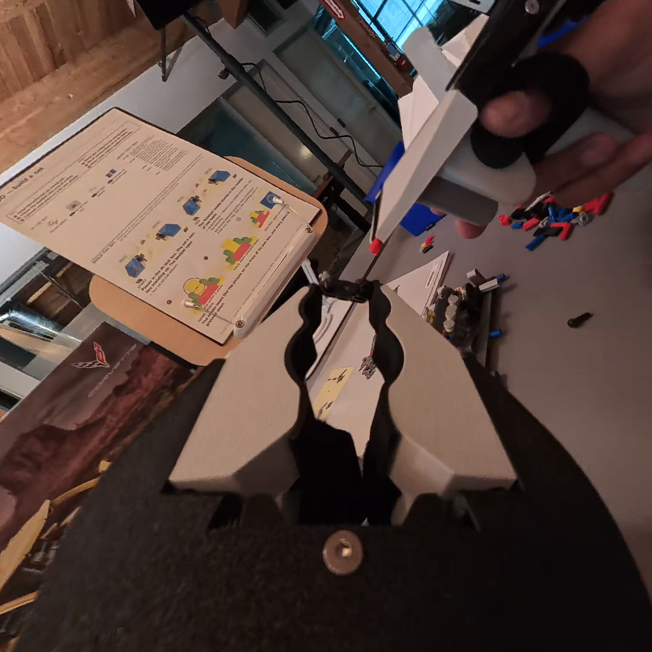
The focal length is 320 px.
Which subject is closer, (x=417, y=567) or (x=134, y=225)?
(x=417, y=567)

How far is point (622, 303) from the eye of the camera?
0.565 ft

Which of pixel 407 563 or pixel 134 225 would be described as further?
pixel 134 225

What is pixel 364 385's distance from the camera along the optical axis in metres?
0.351

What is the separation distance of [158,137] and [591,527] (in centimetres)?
74.4

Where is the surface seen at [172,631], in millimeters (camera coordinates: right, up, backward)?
(-20, -40, -43)

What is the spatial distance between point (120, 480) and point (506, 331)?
0.244 m

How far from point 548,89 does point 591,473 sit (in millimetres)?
166

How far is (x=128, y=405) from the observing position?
0.380 meters

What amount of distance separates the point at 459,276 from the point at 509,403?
28.3cm

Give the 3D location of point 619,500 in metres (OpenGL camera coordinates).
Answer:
(0.122, -0.072, -0.125)

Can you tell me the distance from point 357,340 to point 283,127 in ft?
16.287

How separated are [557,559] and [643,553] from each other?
4.37 inches

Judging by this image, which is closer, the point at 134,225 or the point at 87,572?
the point at 87,572

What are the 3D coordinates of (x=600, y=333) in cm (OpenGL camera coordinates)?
(15.7, -0.4, -17.2)

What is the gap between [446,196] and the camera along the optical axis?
6.59 inches

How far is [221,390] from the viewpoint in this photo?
3.40 inches

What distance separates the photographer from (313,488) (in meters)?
0.239

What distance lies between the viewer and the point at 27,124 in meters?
3.310

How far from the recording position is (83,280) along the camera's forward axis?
4009mm

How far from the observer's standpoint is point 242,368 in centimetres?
9.3
